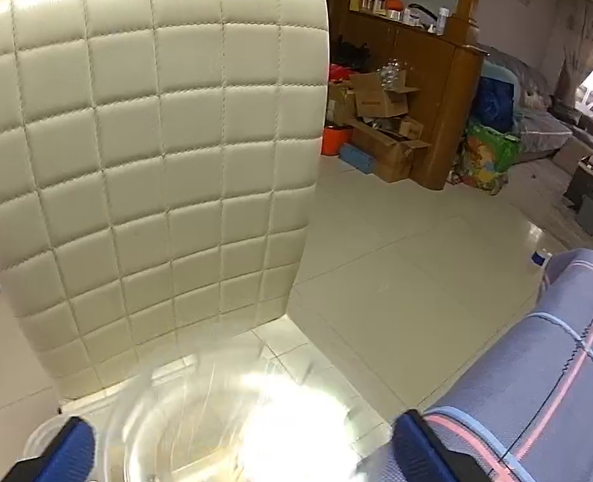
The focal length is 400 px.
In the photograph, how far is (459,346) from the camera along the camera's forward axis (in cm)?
131.4

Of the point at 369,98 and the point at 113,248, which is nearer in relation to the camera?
the point at 113,248

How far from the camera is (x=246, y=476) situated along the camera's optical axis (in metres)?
0.103

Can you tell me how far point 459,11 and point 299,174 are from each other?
1974mm

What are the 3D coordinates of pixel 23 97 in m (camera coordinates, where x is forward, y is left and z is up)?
(0.251, 0.214, 0.129)

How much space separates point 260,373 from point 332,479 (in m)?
0.042

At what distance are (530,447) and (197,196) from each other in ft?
1.243

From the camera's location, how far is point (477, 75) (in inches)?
73.67

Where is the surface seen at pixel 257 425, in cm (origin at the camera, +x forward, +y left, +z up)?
(11.4, 1.2, -5.7)

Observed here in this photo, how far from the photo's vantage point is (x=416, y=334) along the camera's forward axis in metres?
1.319

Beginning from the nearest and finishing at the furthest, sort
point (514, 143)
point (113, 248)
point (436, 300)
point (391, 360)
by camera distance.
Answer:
1. point (113, 248)
2. point (391, 360)
3. point (436, 300)
4. point (514, 143)

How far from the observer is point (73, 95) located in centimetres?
28.3

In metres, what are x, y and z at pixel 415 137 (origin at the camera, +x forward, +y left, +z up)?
(2.121, -0.678, 0.597)

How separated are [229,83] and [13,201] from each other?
0.765 feet

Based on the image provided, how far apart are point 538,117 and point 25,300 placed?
4580mm

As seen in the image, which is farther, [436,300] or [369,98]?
[369,98]

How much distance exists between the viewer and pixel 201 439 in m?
0.108

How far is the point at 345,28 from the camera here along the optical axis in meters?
2.255

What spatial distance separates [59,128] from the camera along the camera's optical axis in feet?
0.936

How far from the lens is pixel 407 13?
2016 millimetres

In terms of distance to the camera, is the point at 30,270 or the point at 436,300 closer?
the point at 30,270

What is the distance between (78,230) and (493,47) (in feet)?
14.916

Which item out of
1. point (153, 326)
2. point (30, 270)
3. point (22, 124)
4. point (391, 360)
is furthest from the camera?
point (391, 360)
